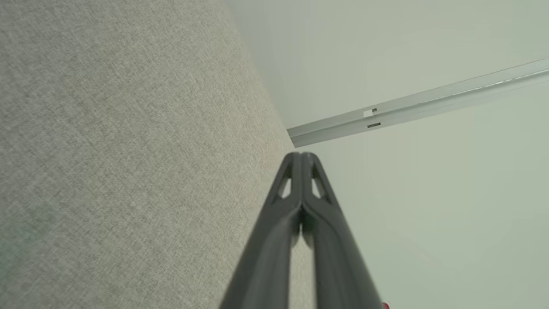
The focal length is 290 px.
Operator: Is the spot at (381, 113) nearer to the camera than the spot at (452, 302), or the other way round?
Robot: the spot at (381, 113)
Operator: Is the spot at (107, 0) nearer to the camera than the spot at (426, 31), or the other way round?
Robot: the spot at (107, 0)
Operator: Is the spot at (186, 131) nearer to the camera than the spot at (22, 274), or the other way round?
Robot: the spot at (22, 274)
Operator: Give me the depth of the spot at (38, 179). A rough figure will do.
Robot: roughly 132 mm
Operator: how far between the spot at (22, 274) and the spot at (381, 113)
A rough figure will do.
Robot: roughly 733 mm
